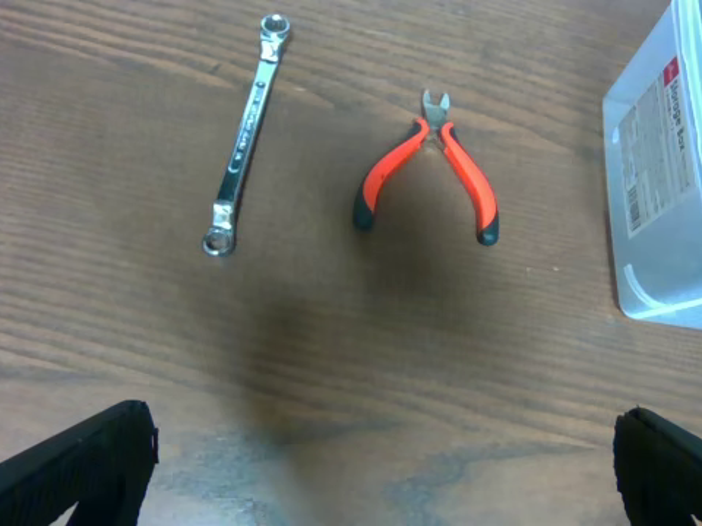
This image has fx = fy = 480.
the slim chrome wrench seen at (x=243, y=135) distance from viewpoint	0.287 m
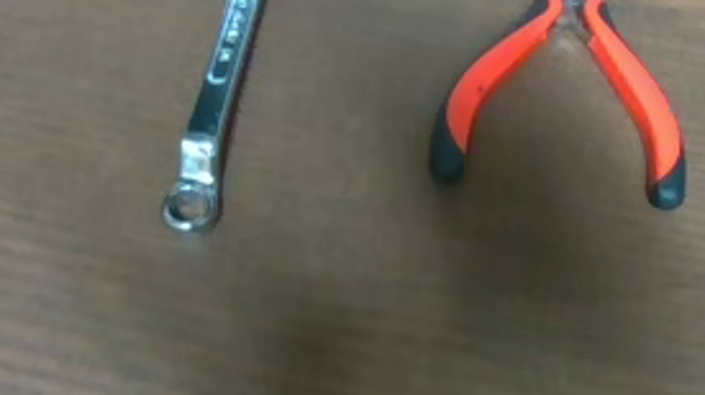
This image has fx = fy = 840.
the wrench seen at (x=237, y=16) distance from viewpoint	0.293 m
